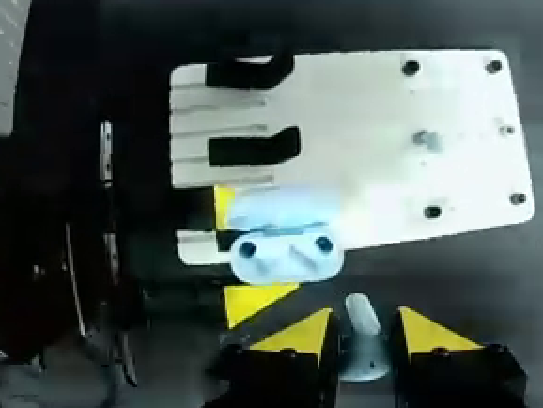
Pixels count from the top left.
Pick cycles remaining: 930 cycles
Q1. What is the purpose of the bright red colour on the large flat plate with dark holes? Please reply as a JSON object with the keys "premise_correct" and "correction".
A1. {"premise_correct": false, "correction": "The large flat plate is white or off-white, not bright red."}

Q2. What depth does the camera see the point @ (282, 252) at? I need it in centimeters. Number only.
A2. 17.3

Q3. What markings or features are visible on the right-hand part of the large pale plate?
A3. Small, dark, round holes or studs

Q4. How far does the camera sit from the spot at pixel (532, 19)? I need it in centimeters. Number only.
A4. 30.6

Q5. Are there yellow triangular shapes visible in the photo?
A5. Yes, yellow triangular shapes are visible near the bottom of the photo.

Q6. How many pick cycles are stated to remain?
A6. 930 cycles

